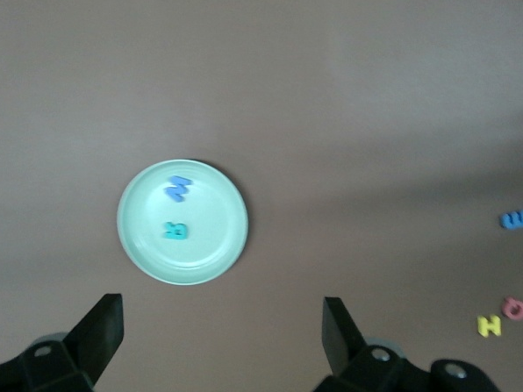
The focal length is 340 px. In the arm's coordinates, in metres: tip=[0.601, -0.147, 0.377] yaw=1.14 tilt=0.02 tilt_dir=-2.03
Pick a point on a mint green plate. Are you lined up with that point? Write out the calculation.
Mint green plate: pixel (182, 216)
Spot straight below the gripper: (243, 205)
Offset right in the picture ≈ -0.098 m
Offset up in the picture ≈ -0.019 m
Picture right, in the arm's axes = (cos(yaw), sin(yaw)) = (cos(1.14), sin(1.14)) = (0.418, 0.909)
Picture up, in the arm's axes = (-sin(yaw), cos(yaw)) = (-0.909, 0.418)
Move = offset right · picture right + offset up · picture up = -0.098 · (0.418, 0.909) + (-0.019) · (-0.909, 0.418) = (-0.024, -0.097) m
Target = tip + move = (0.601, -0.147) + (-0.024, -0.097) = (0.577, -0.244) m
Distance to move = √((-0.024)² + (-0.097)²) = 0.100 m
Lined up (within 0.02 m)? 0.100 ≥ 0.02, so no
